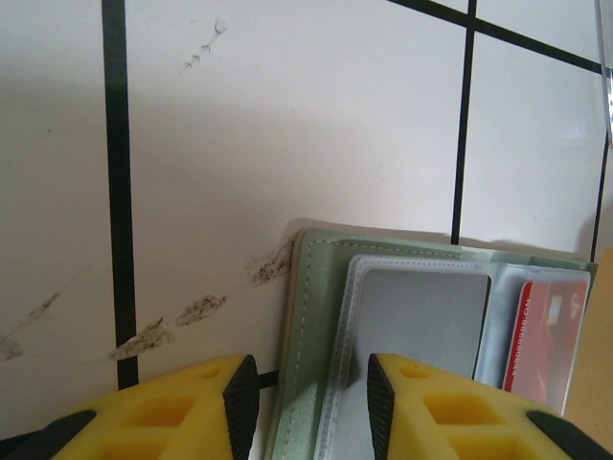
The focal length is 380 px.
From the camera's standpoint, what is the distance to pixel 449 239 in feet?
0.406

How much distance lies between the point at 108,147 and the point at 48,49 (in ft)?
0.060

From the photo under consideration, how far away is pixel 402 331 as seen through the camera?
116 mm

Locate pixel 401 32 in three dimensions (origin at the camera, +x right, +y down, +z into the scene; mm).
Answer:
(27, -55, 103)

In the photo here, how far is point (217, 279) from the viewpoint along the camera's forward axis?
8.5 centimetres

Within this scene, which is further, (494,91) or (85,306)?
(494,91)

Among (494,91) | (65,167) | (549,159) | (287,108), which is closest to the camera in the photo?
(65,167)

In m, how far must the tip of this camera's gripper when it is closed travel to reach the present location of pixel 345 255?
0.031

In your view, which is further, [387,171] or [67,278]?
[387,171]

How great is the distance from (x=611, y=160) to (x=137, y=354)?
210 mm

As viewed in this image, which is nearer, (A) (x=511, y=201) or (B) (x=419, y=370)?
(B) (x=419, y=370)

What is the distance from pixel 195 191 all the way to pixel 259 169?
15mm

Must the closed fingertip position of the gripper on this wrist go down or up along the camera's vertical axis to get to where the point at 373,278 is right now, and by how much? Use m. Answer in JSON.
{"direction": "up", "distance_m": 0.021}

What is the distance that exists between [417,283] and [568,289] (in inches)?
3.24

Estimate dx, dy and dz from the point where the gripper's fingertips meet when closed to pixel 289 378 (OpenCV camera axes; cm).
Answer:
(-0.5, 0.4, 0.4)

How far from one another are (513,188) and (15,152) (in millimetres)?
146

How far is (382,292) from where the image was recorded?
110 mm

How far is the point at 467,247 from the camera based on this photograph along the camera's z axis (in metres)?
0.129

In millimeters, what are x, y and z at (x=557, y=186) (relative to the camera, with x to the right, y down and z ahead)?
(104, -19, 153)

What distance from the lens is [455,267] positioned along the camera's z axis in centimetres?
12.4

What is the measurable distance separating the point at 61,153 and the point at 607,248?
0.210 meters

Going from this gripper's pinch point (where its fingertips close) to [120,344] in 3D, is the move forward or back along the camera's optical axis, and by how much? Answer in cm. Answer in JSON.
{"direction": "back", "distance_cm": 1.7}

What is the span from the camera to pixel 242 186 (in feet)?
0.281

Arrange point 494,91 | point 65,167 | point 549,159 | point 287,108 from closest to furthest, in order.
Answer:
point 65,167
point 287,108
point 494,91
point 549,159

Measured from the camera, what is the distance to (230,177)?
8.4cm

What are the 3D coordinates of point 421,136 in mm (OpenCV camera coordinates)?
(35, -28, 111)

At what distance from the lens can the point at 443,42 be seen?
4.38 inches
